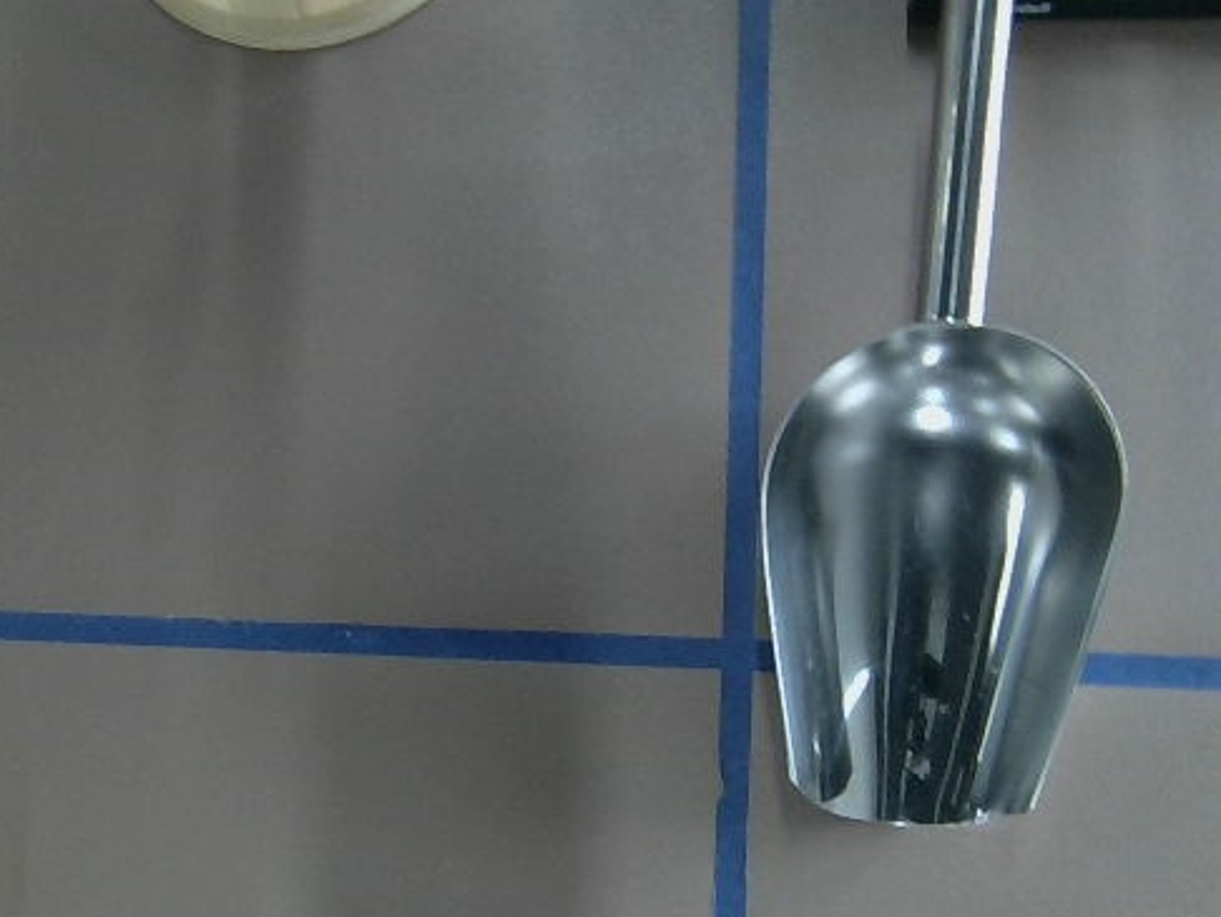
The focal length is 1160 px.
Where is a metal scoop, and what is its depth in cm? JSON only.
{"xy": [945, 473], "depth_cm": 32.5}
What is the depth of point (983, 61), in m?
0.312
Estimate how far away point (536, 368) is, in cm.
38.4
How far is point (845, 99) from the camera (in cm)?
37.5
